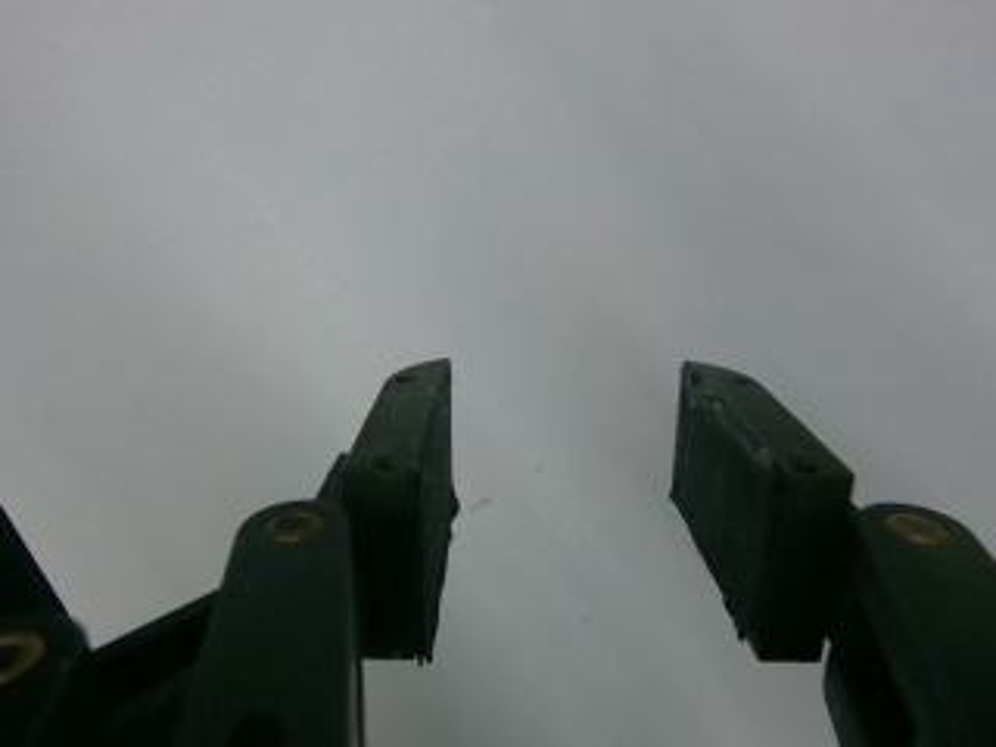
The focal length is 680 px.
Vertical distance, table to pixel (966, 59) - 0 millimetres
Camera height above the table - 186 millimetres
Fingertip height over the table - 74 millimetres
